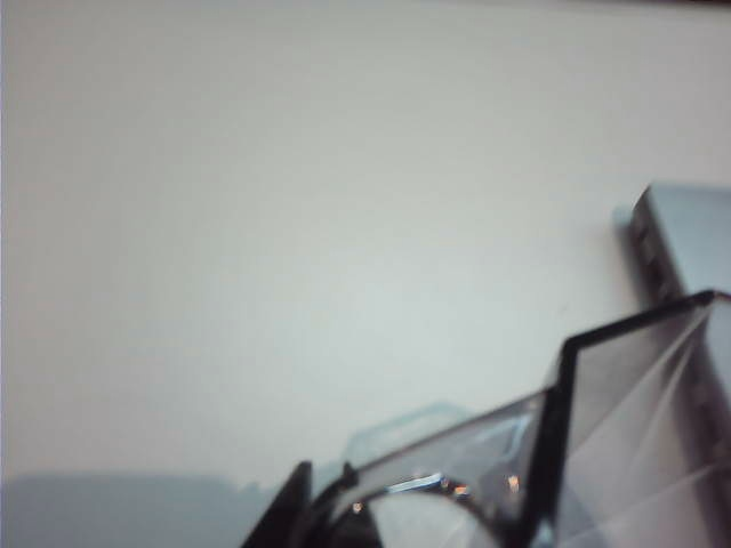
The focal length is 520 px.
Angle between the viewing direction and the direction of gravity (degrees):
37
